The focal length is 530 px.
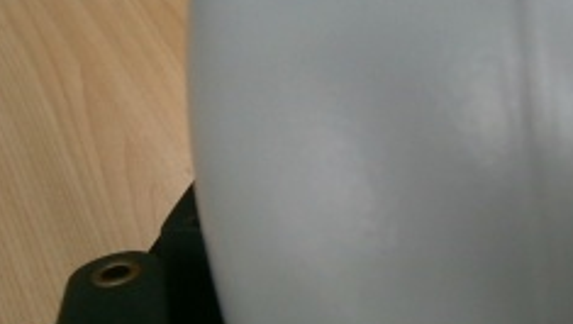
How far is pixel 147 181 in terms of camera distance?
0.28m

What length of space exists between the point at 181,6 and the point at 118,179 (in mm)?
127

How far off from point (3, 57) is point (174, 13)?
98mm

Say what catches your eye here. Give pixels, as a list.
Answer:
- white bottle (496, 188)

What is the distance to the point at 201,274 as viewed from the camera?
85 mm

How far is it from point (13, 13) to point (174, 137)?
0.14 m

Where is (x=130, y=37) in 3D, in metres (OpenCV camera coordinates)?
(-0.092, -0.075, 0.333)

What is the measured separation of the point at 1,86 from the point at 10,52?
2.6cm

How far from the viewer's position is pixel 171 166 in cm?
28.5

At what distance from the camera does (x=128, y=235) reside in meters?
0.27

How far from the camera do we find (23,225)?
0.891 ft

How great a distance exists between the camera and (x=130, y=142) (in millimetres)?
294

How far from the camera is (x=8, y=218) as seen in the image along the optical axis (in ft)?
0.90

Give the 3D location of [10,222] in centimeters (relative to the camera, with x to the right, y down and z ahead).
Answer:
(-12.8, 2.8, 27.3)

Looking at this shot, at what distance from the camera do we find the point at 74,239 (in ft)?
0.88
